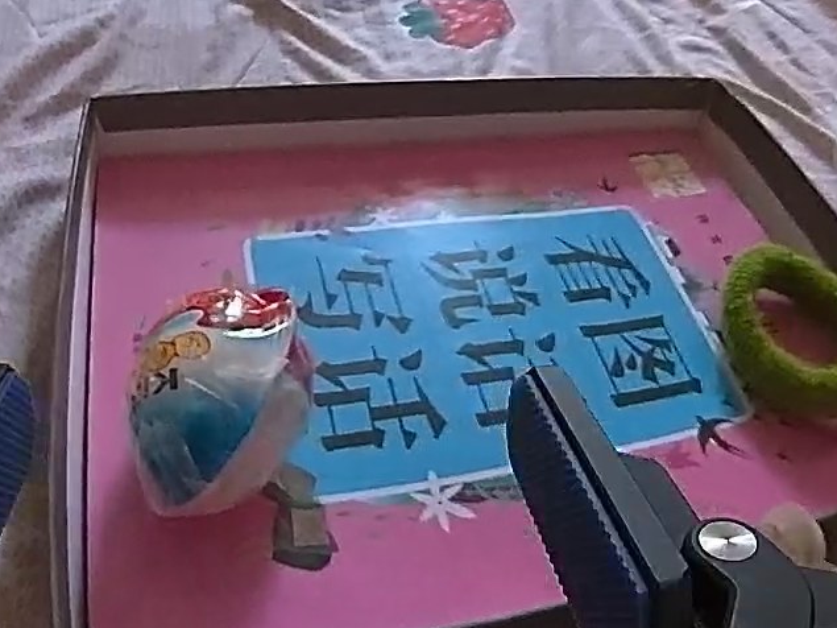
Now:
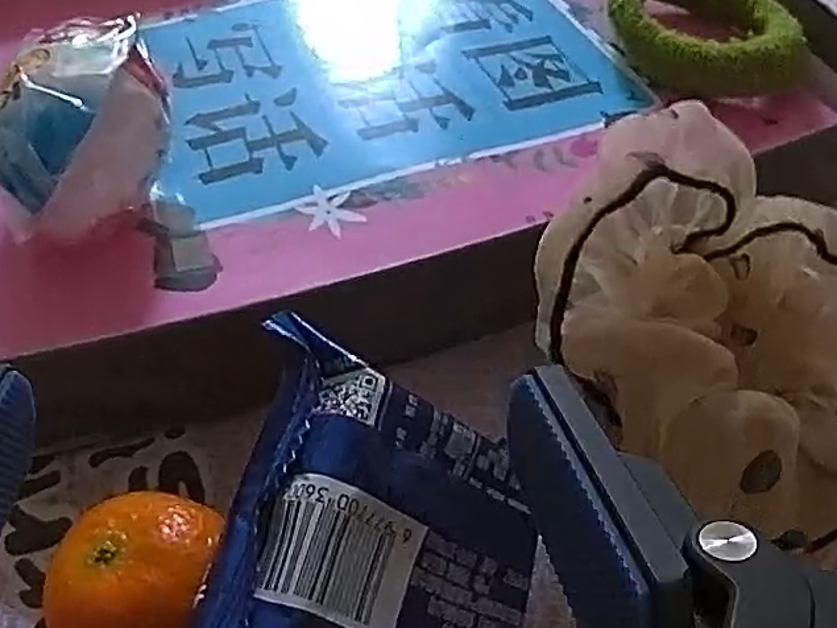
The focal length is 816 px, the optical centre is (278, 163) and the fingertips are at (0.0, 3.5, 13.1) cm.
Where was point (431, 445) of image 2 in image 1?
out of view
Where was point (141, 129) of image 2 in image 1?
[291, 430]
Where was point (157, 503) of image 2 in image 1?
out of view
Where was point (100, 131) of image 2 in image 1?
[254, 437]
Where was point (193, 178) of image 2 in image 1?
[316, 442]
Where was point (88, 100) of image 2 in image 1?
[248, 407]
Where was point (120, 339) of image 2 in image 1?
out of view
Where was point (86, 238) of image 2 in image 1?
[216, 513]
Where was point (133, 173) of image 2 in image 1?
[272, 462]
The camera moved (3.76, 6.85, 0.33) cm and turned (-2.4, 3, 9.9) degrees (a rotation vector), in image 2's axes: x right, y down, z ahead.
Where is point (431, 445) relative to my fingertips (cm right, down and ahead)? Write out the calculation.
In image 1: out of view, so can't triangulate
Depth by eye ≈ 13.3 cm
Right of the camera ≈ 2.6 cm
Down from the camera ≈ 4.9 cm
Offset = (right, down, depth) − fingertips = (2.6, 4.9, 13.3) − (0.0, 3.5, 13.1) = (2.6, 1.4, 0.2) cm
Between the fingers? maybe
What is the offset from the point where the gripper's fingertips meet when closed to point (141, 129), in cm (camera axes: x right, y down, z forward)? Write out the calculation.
In image 1: (291, 430)
Lens distortion: small
Without the rotation = (291, 430) rotated by (2.4, -3, -9.9) degrees = (291, 390)
Disparity in y = 390 − 129 = 261 px
Pixels from centre = 390 − 163 = 227 px
Depth = (focal length × move down − pixels from centre × move ahead) ÷ disparity = (816 × 6.85 − 227 × 0.33) ÷ 261 = (5589.6 − 74.91) ÷ 261 = 5514.69 ÷ 261 = 21.1 cm
Right of the camera = (x − centre x) × depth ÷ focal length = (141 − 278) × 21.1 ÷ 816 = -3.5 cm
Down from the camera = (y − centre y) × depth ÷ focal length = (129 − 163) × 21.1 ÷ 816 = -0.9 cm
Offset = (right, down, depth) − fingertips = (-3.5, -0.9, 21.1) − (0.0, 3.5, 13.1) = (-3.5, -4.4, 8.0) cm
Between the fingers? no
